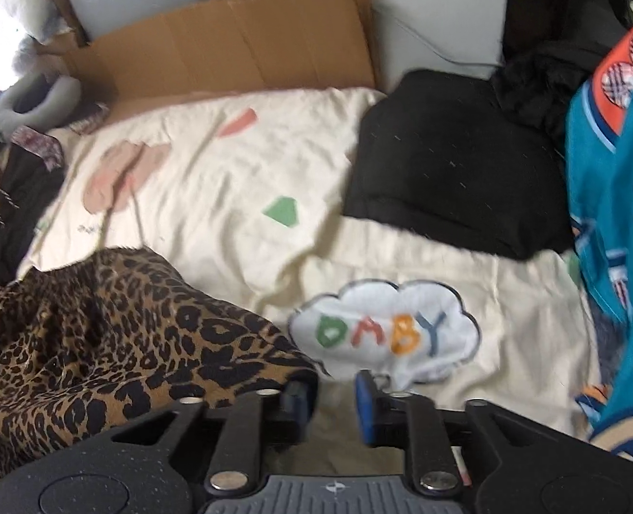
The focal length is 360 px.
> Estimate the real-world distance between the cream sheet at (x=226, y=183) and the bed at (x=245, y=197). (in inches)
1.9 in
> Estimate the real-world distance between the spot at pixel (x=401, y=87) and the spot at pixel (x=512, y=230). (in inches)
11.2 in
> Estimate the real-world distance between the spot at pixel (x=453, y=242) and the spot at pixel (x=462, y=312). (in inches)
3.2 in
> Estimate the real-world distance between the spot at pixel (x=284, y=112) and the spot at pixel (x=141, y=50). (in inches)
17.6 in
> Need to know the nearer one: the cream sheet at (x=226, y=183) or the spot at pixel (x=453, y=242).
the spot at pixel (x=453, y=242)
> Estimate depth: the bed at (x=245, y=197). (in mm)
471 mm
